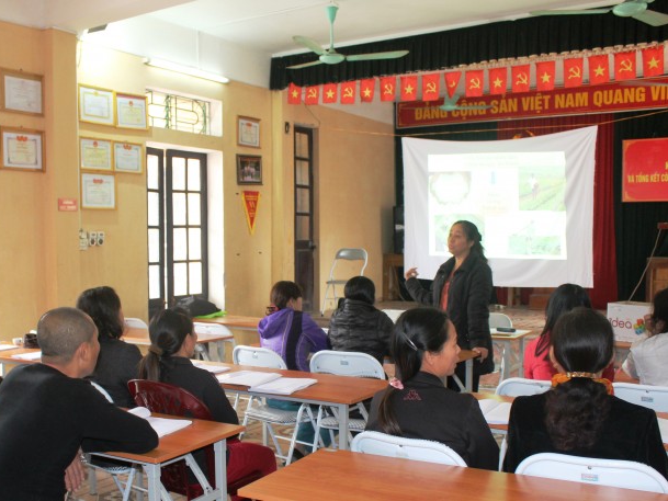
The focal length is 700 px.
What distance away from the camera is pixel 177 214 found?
7.33m

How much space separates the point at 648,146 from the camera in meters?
9.95

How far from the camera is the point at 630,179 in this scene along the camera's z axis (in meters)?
10.2

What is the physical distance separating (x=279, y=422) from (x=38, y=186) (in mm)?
3212

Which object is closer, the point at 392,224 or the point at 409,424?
the point at 409,424

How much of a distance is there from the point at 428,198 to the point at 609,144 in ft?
12.0

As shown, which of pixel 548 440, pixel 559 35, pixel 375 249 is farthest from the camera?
pixel 375 249

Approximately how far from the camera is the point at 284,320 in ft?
13.3

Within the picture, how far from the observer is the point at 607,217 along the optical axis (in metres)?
10.5

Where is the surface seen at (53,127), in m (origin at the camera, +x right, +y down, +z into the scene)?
(-2.20, -0.96, 5.43)

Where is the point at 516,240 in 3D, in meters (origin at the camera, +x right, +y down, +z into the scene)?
(1.99, -0.11, 7.80)

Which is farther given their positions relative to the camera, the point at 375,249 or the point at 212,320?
the point at 375,249

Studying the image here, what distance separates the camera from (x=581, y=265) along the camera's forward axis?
7.42 metres

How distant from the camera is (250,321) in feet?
20.1

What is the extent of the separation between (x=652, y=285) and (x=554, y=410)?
8.55 metres

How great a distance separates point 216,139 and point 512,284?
3627mm

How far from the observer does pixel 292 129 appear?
27.6 ft

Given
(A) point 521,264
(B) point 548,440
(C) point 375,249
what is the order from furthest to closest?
(C) point 375,249
(A) point 521,264
(B) point 548,440

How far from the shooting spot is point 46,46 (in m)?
5.45

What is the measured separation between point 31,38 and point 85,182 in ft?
4.07

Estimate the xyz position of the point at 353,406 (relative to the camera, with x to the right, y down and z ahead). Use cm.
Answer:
(9, 75, 338)

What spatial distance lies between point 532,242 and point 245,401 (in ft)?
12.4

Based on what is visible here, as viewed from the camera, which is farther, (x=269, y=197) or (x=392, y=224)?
(x=392, y=224)
